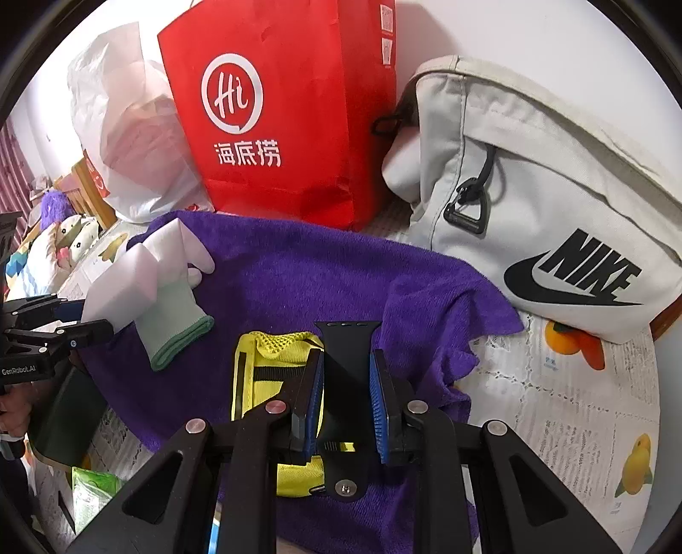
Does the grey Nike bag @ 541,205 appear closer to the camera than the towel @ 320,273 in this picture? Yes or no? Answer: yes
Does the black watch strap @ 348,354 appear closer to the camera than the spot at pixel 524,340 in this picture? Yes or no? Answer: yes
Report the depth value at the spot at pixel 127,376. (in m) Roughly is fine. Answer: Approximately 0.17 m.
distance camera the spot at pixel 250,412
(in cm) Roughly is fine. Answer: Maybe 7 cm.
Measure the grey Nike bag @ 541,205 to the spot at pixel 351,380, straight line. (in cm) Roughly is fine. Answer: Just about 16 cm.
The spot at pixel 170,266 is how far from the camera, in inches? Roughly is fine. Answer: 8 in from the camera.
